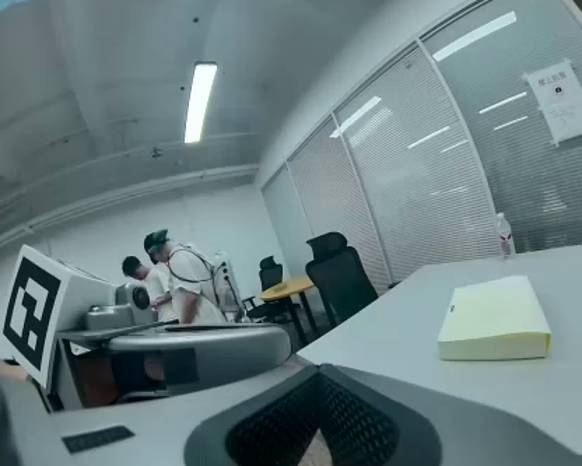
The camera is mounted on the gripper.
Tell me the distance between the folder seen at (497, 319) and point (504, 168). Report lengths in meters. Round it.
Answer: 1.26 m
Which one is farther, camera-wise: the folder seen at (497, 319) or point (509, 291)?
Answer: Point (509, 291)
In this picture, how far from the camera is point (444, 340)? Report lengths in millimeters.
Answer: 344 mm
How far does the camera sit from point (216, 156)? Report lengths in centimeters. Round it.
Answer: 345 cm
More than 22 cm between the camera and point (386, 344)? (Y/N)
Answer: Y
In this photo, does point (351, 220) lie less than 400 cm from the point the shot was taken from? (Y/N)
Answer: Y
